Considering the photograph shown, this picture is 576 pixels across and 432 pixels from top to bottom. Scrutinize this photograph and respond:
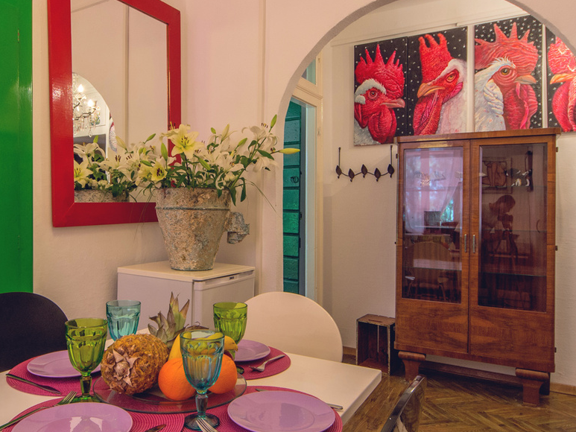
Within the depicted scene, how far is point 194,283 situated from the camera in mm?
2218

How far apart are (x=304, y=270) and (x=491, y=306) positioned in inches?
55.3

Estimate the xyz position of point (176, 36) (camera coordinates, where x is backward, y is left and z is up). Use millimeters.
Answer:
(-2891, 671, 1058)

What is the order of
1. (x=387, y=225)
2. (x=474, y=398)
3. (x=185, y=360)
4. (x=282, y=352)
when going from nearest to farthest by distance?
(x=185, y=360)
(x=282, y=352)
(x=474, y=398)
(x=387, y=225)

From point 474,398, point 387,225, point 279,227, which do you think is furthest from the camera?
point 387,225

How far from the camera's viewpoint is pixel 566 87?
3.79m

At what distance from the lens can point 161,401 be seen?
3.66 ft

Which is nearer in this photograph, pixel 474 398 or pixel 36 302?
pixel 36 302

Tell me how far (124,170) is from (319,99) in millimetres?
2444

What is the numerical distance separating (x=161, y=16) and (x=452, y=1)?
7.79 ft

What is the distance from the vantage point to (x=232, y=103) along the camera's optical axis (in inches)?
113

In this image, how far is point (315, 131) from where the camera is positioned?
434 centimetres

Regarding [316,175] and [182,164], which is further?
[316,175]

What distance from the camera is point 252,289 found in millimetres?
2733

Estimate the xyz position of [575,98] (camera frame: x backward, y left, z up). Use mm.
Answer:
(-3769, -1849, 780)

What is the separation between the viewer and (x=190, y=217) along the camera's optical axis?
2.31 metres

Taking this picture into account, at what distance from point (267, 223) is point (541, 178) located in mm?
1888

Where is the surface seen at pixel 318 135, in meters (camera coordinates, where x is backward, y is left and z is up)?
(-4.38, -0.22, 0.68)

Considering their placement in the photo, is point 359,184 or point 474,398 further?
point 359,184

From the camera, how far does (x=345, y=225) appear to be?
174 inches

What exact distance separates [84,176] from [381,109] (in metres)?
2.73

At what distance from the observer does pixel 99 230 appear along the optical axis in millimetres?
2355

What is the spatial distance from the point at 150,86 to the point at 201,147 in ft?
1.85
